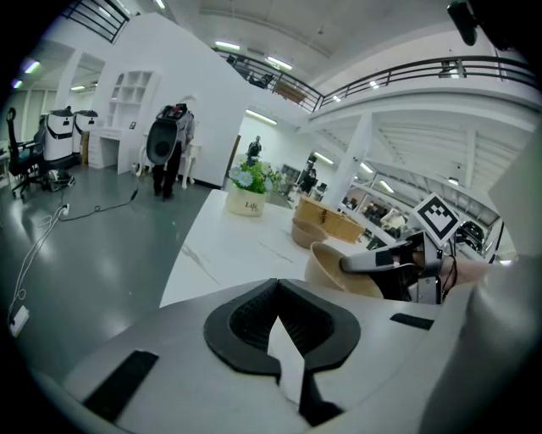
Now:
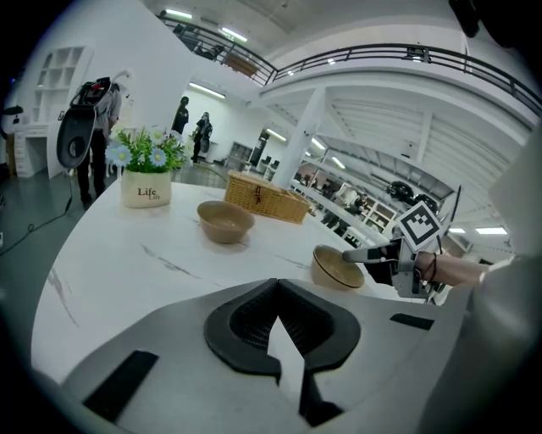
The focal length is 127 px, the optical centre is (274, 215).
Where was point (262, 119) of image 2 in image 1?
[311, 143]
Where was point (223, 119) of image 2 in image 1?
[275, 143]
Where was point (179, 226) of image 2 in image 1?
[275, 232]
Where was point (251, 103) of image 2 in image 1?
[300, 129]
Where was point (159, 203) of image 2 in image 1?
[256, 214]
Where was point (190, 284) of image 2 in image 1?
[295, 268]
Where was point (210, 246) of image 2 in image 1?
[301, 250]
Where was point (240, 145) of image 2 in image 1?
[290, 167]
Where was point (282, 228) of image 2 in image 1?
[340, 245]
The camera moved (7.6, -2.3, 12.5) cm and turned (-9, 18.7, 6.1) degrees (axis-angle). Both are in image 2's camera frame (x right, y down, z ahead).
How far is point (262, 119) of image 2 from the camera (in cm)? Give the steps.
Same point in image 1: (311, 143)
Lens distortion: too large to triangulate
Depth by eye ≈ 396.6 cm
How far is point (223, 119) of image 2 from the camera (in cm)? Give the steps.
Same point in image 1: (275, 143)
Lens distortion: too large to triangulate
Depth by eye ≈ 340.2 cm
